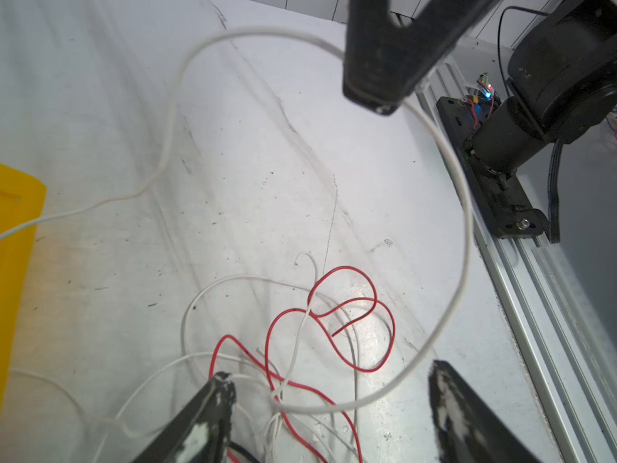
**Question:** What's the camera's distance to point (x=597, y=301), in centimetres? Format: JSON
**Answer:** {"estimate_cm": 26.2}

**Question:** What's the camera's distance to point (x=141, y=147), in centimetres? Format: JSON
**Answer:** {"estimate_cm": 20.6}

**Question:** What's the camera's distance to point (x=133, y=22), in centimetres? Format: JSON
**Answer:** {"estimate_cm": 26.0}

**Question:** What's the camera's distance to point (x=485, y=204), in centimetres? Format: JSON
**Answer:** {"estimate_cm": 27.3}

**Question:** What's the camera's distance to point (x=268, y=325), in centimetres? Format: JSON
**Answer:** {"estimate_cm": 17.5}

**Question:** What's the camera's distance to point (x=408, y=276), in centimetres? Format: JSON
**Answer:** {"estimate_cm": 21.9}

